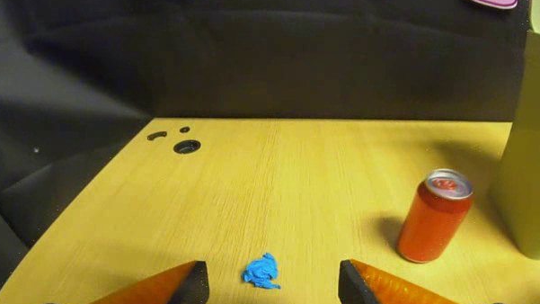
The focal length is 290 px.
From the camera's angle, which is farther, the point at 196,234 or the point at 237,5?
the point at 237,5

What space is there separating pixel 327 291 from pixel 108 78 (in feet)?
2.003

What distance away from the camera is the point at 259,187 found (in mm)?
435

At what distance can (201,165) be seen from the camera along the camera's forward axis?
1.618ft

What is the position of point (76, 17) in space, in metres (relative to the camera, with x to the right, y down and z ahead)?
(-0.399, -0.310, 0.434)

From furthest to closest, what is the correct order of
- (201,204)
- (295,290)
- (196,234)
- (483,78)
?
(483,78) > (201,204) > (196,234) > (295,290)

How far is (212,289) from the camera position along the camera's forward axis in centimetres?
27.2

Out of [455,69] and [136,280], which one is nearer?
[136,280]

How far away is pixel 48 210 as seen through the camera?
1.877 ft

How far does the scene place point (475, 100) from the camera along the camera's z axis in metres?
0.511

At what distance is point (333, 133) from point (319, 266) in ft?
1.137

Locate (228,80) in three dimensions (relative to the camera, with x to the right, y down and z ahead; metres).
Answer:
(-0.082, -0.161, 0.552)

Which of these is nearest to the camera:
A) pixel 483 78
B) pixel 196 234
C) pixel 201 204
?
pixel 196 234

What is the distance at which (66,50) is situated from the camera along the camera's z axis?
483 mm

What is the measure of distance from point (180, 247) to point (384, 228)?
0.260 meters

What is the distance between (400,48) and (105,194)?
0.595 metres

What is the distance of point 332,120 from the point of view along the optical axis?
62.9 centimetres

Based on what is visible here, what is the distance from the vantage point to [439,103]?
54.0 centimetres

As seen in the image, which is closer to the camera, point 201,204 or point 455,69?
point 201,204

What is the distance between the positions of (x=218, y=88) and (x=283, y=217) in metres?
0.334

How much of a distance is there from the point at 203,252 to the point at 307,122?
1.327ft

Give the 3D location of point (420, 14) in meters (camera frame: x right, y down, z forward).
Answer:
(0.268, -0.273, 0.407)

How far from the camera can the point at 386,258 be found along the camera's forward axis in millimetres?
300
